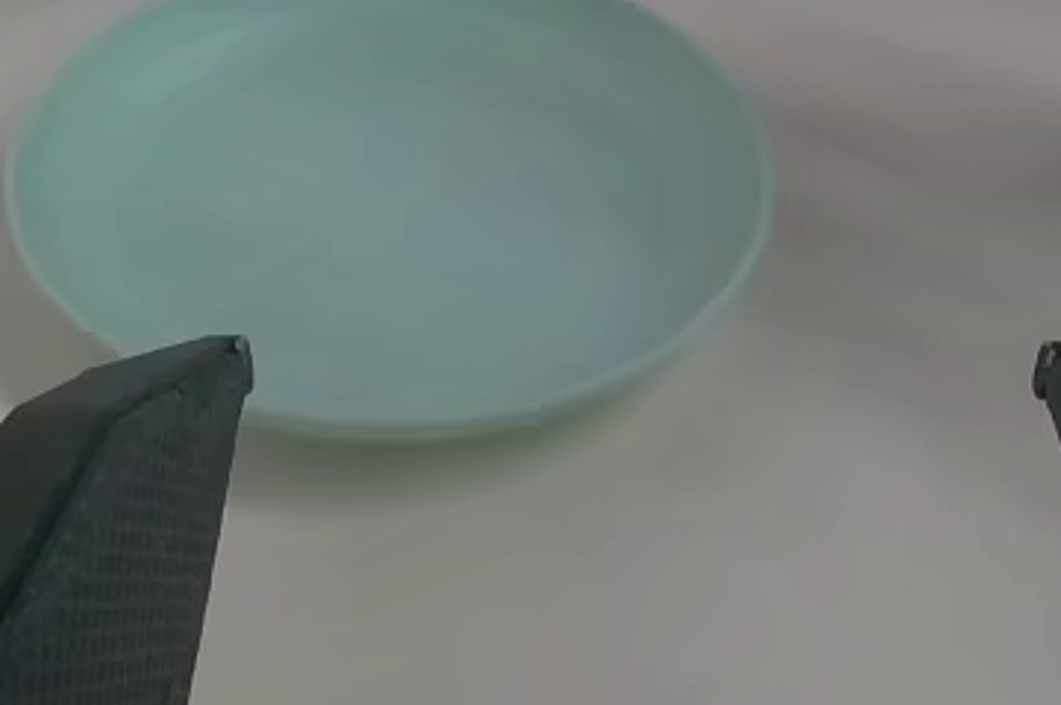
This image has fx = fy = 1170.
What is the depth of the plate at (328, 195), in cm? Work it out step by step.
True span ≈ 20.6 cm
Opposite edges: (4, 195), (771, 195)
Span in the image = 771 − 4 = 767 px
Distance from the camera = focal length × true span / span in the image = 1170 × 20.6 / 767 = 31.4 cm
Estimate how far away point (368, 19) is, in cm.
40.2
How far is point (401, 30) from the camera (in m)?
0.40
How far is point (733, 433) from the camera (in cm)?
28.8
